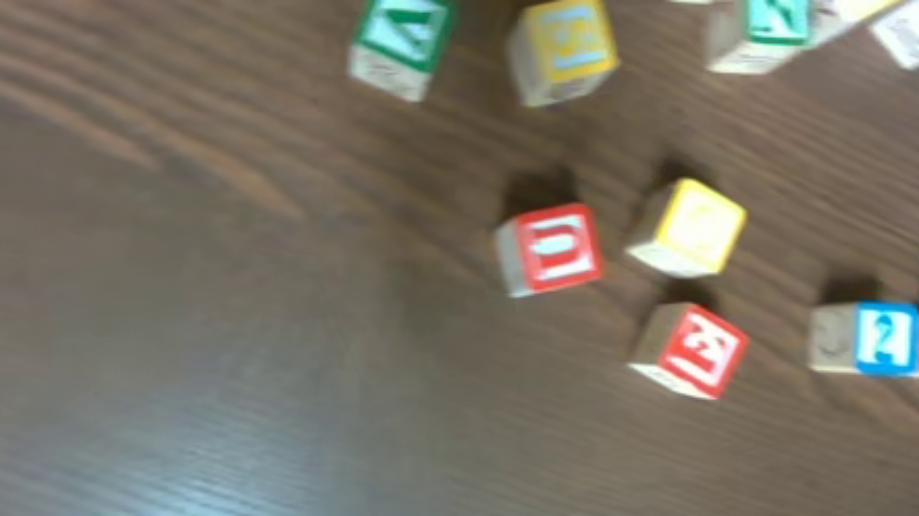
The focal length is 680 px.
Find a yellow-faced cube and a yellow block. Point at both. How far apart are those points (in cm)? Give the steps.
Yellow-faced cube: pixel (689, 227), depth ≈ 27.0 cm
Yellow block: pixel (568, 21), depth ≈ 26.0 cm
Gap across the image ≈ 9.2 cm
Depth gap = 27.0 − 26.0 = 1.0 cm
Distance = √(gap across the image² + depth gap²) = √(9.2² + 1.0²) = 9.3 cm
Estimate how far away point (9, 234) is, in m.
0.256
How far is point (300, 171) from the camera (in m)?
0.274
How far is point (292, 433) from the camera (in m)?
0.275
